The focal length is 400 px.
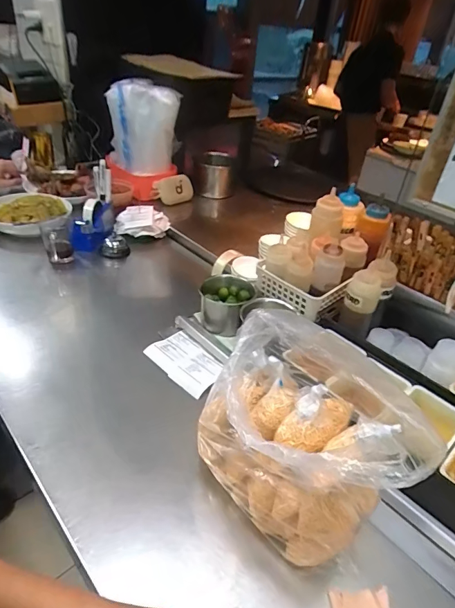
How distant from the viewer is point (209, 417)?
20.07 inches

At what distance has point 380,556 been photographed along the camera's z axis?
0.512 metres

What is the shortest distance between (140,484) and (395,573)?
34.9cm

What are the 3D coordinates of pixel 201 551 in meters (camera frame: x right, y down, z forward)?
(-0.032, 0.302, 0.493)

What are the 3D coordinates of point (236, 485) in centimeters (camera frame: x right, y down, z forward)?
(1.1, 23.7, 52.6)

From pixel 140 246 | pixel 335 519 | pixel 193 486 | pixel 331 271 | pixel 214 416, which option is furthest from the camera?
pixel 140 246

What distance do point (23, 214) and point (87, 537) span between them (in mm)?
921

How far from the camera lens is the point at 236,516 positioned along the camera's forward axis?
53.9 centimetres

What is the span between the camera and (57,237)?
3.374ft

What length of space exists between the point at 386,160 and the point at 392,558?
2.601m

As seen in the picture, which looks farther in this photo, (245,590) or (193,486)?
(193,486)

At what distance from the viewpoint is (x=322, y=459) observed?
1.180 ft

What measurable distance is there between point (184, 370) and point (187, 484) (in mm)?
211

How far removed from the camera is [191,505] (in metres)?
0.546

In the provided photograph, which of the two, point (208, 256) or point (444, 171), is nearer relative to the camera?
point (444, 171)

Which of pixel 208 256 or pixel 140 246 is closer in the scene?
pixel 140 246

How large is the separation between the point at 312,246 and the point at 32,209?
0.798 meters

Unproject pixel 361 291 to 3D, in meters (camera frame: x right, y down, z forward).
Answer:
(0.228, -0.022, 0.688)

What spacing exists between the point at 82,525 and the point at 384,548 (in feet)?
1.257

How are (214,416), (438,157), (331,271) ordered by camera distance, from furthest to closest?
(331,271), (438,157), (214,416)

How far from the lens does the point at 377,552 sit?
514 millimetres

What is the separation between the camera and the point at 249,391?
51.4cm

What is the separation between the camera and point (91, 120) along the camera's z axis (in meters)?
1.503
